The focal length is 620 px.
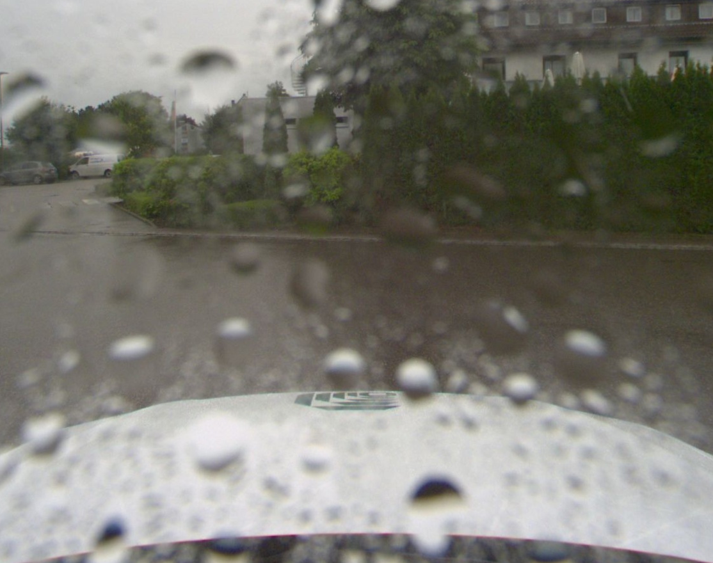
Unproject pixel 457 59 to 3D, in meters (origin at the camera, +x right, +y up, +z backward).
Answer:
(2.91, 6.19, -16.98)

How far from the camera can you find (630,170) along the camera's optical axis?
1109cm

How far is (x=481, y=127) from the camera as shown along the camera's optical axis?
12.0 m

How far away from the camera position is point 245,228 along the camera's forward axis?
46.1 feet

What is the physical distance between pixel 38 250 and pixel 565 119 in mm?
10122

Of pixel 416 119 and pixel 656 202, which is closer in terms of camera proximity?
pixel 656 202

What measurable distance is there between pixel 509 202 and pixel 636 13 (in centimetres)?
2615

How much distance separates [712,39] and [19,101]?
48.3 metres

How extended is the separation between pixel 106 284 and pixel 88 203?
1501 centimetres

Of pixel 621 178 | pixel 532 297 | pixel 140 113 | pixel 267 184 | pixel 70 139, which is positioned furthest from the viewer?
pixel 70 139

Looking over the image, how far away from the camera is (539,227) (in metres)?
11.9

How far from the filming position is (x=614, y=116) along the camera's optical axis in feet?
36.2

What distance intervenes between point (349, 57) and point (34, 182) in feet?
106

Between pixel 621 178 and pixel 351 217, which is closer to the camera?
pixel 621 178

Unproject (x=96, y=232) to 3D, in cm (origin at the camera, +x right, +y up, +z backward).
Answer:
(-606, 112, -1436)

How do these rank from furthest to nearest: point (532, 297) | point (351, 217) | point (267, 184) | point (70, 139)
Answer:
point (70, 139)
point (267, 184)
point (351, 217)
point (532, 297)

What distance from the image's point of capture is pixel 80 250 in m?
11.3

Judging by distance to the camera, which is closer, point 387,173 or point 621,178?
point 621,178

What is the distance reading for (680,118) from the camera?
10705 mm

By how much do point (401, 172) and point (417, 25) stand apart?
5.35 metres

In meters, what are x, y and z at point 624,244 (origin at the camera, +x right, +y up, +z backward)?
(4.34, 0.62, -10.31)

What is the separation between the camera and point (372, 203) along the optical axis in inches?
512

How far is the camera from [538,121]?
11.6 meters
